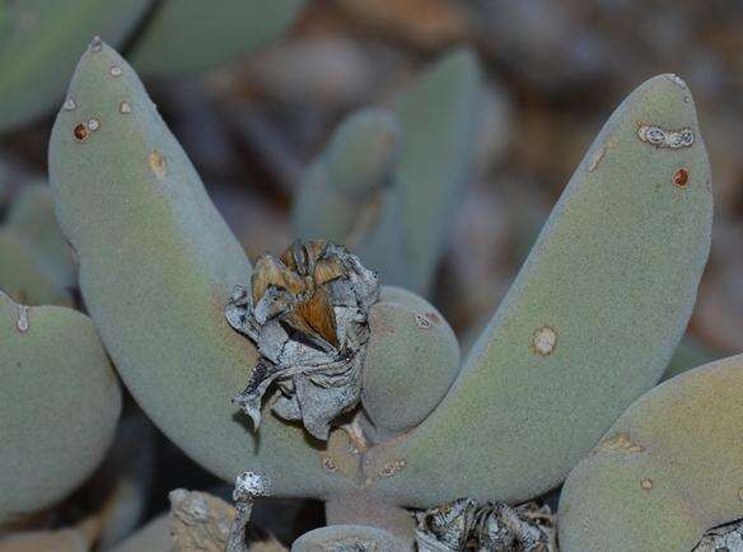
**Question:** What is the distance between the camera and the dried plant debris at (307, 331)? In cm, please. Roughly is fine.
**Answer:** 16

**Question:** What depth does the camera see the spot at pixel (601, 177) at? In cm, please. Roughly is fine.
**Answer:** 16

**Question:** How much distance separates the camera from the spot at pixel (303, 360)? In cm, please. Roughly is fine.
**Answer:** 16

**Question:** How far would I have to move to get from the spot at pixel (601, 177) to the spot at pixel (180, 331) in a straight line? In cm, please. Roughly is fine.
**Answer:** 4

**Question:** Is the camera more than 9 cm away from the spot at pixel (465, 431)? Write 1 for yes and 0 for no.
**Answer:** 1

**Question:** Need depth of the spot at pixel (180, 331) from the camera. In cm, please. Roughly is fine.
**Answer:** 16

